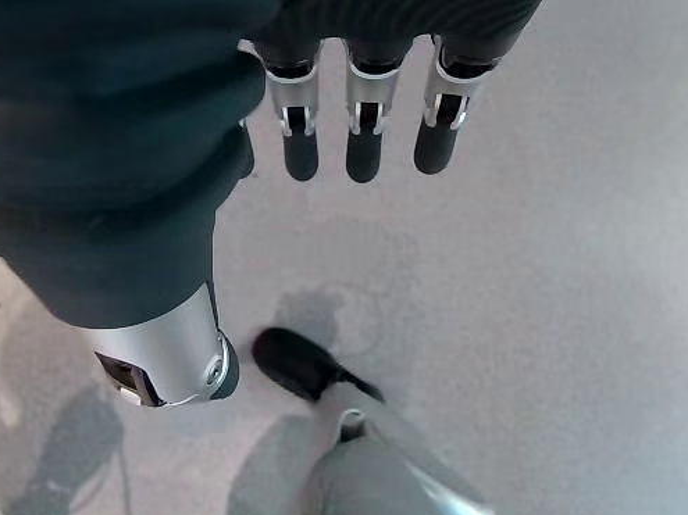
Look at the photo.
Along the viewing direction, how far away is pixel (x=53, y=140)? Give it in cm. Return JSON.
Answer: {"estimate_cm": 6.1}
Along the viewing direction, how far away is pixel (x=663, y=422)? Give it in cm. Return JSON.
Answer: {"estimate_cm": 63.9}
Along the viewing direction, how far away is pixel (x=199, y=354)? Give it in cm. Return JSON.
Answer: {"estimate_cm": 14.8}
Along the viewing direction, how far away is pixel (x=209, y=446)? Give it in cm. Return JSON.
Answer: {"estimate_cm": 55.9}
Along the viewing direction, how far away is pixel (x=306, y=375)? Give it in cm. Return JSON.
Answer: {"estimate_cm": 55.0}
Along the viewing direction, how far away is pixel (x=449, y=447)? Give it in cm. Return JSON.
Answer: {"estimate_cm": 59.6}
